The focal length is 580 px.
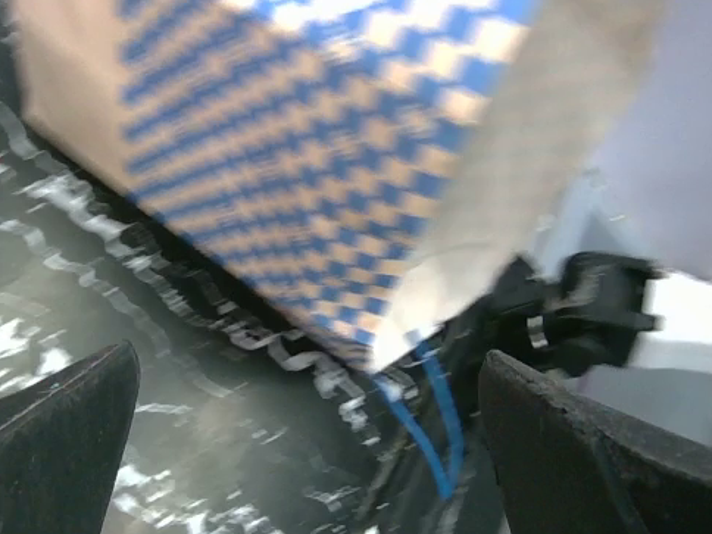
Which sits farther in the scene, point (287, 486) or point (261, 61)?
point (287, 486)

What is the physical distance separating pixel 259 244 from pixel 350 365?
169 mm

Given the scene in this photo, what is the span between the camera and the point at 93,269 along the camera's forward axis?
0.368 metres

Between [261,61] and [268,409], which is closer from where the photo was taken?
[261,61]

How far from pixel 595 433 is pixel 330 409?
360mm

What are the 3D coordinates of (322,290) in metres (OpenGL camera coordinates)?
(-0.019, -0.013, -0.324)

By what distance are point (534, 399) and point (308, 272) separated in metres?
0.218

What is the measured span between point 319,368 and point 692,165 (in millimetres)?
493

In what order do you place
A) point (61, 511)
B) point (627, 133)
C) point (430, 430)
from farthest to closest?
point (627, 133) > point (430, 430) > point (61, 511)

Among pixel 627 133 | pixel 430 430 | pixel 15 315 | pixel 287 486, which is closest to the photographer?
pixel 15 315

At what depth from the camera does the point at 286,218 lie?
0.980 ft

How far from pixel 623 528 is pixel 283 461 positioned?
1.148 ft

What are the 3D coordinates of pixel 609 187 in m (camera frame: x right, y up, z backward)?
(0.309, 0.097, -0.732)

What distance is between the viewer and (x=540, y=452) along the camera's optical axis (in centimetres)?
10.8

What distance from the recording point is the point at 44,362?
0.335 meters

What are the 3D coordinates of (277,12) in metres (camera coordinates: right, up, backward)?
(-0.030, 0.098, -0.223)

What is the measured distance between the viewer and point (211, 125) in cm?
28.1

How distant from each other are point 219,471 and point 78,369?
0.285 metres

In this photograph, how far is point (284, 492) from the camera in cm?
39.7

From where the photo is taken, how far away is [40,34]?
304mm

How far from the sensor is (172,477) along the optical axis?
35.7 centimetres

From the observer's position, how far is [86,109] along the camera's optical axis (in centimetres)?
32.8
